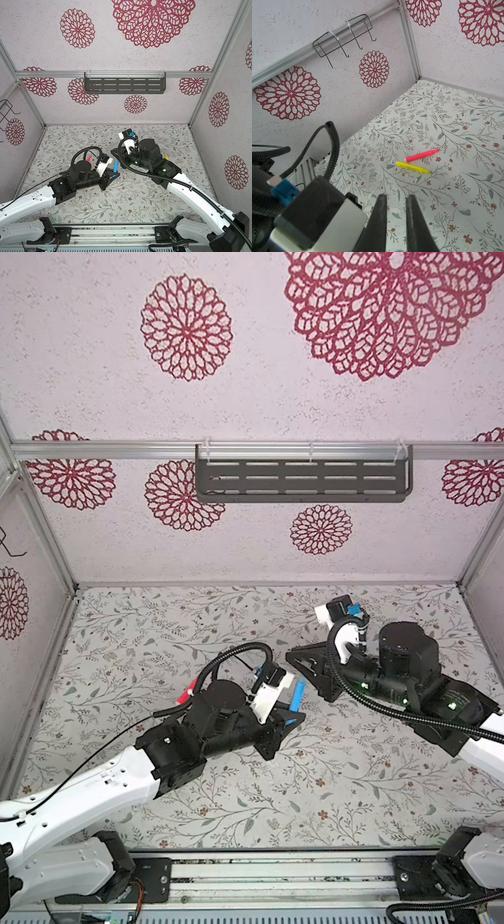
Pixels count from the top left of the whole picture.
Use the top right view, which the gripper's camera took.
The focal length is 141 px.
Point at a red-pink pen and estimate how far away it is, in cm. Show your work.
Pixel: (422, 155)
Edge pixels: (406, 160), (439, 150)
Span in pixels = √((439 − 406)² + (160 − 150)²) = 34 px
Actual span ≈ 11.8 cm
Distance from the camera = focal length × actual span ÷ span in pixels = 141 × 11.8 ÷ 34 = 48.9 cm
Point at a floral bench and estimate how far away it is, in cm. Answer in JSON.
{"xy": [502, 174], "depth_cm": 37.2}
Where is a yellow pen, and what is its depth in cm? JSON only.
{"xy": [413, 167], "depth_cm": 45.7}
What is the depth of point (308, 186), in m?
0.088
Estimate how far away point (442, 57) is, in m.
0.672
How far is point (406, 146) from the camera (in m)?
0.538
